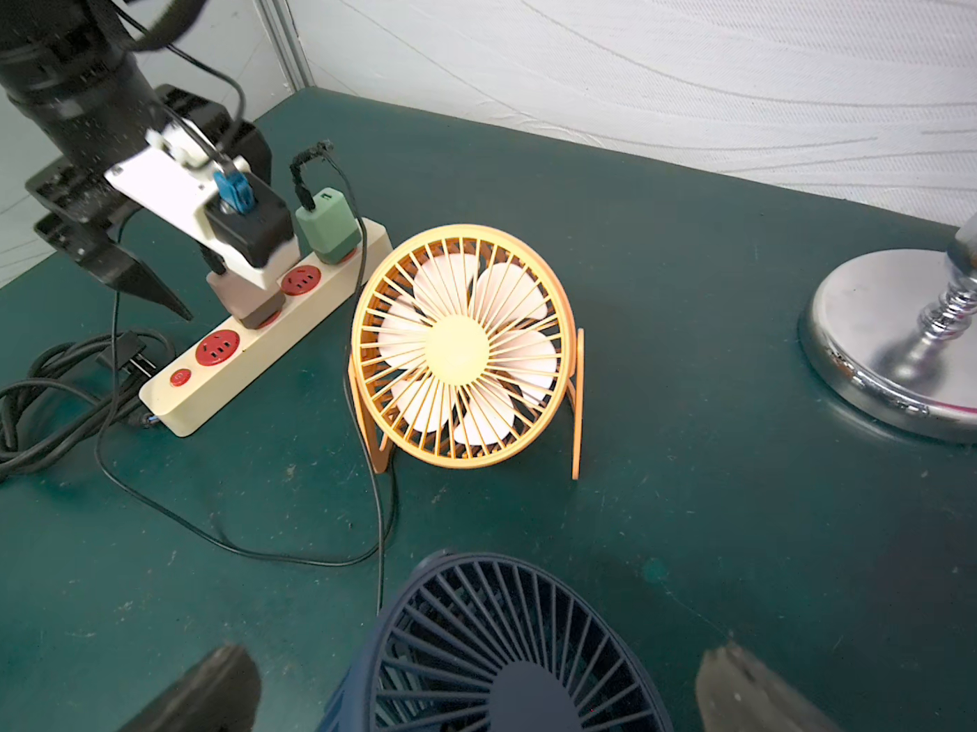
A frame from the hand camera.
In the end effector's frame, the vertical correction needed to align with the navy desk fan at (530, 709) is 7.4 cm down.
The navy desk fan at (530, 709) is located 8.8 cm from the end effector's fingertips.
